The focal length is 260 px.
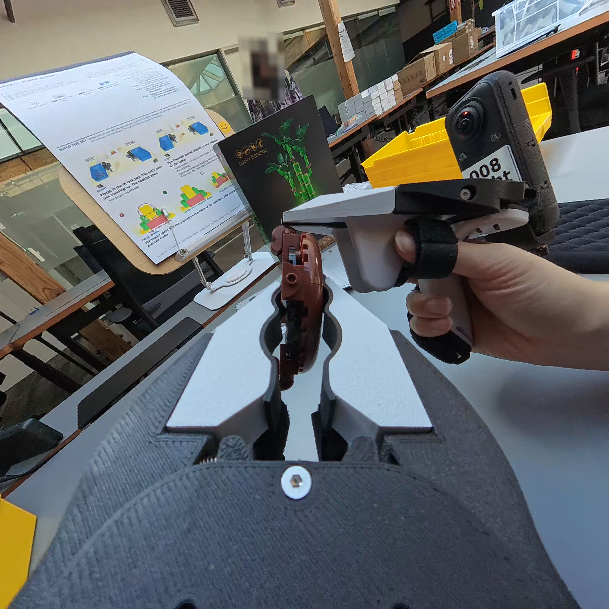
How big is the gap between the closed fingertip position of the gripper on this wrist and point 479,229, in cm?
12.0

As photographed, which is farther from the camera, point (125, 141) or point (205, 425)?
point (125, 141)

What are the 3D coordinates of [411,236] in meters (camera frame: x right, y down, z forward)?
(0.061, -0.039, 0.146)

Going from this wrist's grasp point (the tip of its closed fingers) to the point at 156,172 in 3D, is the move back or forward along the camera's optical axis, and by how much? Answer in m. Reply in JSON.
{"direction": "forward", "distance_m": 0.326}

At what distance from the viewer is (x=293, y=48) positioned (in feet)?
15.468

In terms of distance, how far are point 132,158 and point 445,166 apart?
582mm

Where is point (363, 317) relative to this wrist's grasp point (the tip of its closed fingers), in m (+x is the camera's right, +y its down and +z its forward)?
(0.024, 0.019, -0.051)

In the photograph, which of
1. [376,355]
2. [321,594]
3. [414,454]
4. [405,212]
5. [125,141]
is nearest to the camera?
[321,594]

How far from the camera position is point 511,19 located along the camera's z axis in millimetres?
1312

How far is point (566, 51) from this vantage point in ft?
3.544

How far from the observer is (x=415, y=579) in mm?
39

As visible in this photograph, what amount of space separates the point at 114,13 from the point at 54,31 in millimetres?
745

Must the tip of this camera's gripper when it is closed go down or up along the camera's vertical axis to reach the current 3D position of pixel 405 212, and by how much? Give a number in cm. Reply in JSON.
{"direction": "up", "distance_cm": 3.6}

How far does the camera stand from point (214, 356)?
0.084 meters

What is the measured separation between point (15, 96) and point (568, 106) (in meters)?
1.967

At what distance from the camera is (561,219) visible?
0.301 metres

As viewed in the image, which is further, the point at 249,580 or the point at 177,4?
the point at 177,4

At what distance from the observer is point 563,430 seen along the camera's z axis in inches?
6.80

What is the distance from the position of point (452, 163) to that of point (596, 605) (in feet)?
1.837

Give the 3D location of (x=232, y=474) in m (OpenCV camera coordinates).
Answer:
(-0.015, 0.034, 0.052)

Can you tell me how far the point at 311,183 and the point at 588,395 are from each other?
477 mm

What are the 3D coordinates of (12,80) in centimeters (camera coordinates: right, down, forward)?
(-52.5, -40.3, 46.0)

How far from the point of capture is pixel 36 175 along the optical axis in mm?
3200

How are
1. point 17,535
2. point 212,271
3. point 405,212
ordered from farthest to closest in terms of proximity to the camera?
1. point 212,271
2. point 17,535
3. point 405,212

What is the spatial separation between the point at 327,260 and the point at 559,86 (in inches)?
68.32

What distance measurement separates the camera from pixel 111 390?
1.566ft

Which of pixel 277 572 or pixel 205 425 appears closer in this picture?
pixel 277 572
